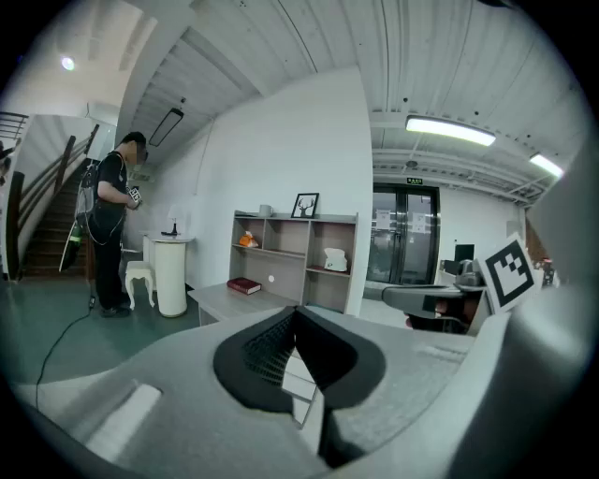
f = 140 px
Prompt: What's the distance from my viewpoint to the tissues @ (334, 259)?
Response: roughly 0.78 meters

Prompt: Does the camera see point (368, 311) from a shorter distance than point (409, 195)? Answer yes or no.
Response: yes

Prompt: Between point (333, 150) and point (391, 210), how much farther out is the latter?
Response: roughly 2.23 meters

